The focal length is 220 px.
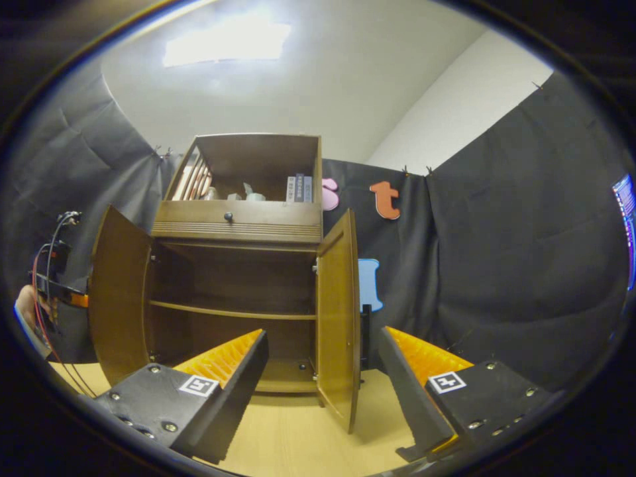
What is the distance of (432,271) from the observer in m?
1.087

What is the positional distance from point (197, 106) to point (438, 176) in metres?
2.482

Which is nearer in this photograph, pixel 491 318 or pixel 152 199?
pixel 491 318

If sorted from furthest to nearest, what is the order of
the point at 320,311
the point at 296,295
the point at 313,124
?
the point at 313,124 → the point at 296,295 → the point at 320,311

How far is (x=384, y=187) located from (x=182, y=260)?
1.221m

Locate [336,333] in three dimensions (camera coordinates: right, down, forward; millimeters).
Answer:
(36, 216, 387)

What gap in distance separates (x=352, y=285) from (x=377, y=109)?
2475 millimetres

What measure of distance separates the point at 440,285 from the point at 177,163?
1774mm

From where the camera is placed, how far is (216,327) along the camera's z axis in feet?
2.342

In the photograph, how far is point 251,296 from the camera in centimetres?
78.7

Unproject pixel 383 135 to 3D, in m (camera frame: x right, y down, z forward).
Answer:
(0.840, -1.512, 2.358)

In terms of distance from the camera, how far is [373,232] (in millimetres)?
1166

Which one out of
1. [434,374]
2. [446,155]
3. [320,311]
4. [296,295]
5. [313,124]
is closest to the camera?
[434,374]

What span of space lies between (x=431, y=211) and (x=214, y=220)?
1261mm

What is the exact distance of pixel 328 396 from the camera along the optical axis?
0.377 m

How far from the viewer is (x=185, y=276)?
2.305 ft

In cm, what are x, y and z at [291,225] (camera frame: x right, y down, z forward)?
(-7.4, -4.2, 60.1)

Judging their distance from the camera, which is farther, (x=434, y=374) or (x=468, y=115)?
(x=468, y=115)

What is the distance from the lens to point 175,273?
0.637m

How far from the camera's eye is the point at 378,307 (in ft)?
3.302

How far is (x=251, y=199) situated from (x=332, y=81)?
1.850 metres

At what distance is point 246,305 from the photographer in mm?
768

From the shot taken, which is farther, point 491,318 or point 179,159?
point 179,159
